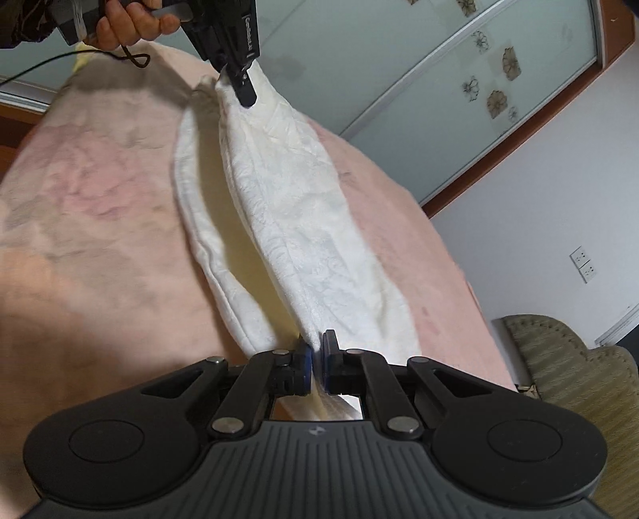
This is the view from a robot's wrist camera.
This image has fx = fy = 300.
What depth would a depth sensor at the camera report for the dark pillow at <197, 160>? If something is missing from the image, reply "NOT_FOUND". NOT_FOUND
Can you tell me which is farther away, the surface at <478, 60> or the surface at <292, 358>? It would be the surface at <478, 60>.
Locate any blanket and estimate the distance from the camera (mm). If something is missing from the image, reply "NOT_FOUND". <80, 239>, 128 mm
How far does the surface at <557, 131> lie from the point of view of this shot? Somewhere near 1208 mm.
